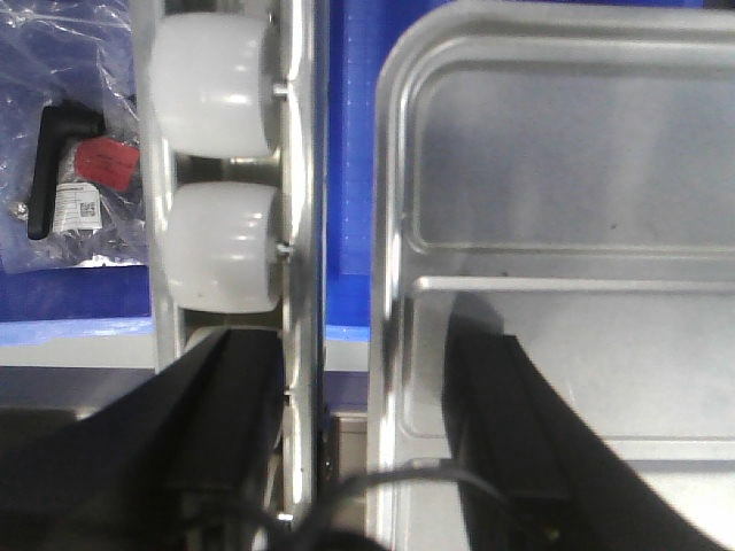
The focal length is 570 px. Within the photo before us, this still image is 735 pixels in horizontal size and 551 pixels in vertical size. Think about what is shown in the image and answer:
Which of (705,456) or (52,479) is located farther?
(705,456)

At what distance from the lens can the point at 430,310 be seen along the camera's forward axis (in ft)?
0.409

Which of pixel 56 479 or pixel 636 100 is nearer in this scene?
pixel 56 479

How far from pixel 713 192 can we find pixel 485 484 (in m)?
0.083

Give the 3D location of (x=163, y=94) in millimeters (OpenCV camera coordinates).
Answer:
(-42, -34, 125)

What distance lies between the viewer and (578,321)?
4.94 inches

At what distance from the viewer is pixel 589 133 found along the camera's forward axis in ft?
0.382

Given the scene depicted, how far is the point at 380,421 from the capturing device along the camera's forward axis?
0.429ft

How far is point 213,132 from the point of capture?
0.129 m

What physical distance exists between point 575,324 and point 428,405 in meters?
0.037

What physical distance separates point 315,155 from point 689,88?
3.23 inches

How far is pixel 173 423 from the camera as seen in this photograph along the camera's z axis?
0.265ft

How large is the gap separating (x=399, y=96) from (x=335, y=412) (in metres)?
0.108

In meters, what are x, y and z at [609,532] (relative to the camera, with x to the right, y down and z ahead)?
(0.028, 0.031, 0.063)

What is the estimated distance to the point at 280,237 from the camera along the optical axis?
14.3 centimetres

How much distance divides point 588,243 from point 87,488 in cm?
10.2

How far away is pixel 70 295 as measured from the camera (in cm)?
54.4

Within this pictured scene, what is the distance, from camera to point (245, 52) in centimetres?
12.5

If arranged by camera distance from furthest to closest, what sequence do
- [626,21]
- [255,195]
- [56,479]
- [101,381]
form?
[101,381], [255,195], [626,21], [56,479]

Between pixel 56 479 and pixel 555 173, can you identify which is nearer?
pixel 56 479

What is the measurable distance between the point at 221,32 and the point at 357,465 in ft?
0.427

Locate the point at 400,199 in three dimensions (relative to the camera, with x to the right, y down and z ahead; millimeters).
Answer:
(9, -10, 117)

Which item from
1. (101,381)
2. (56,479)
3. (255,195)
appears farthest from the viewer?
(101,381)
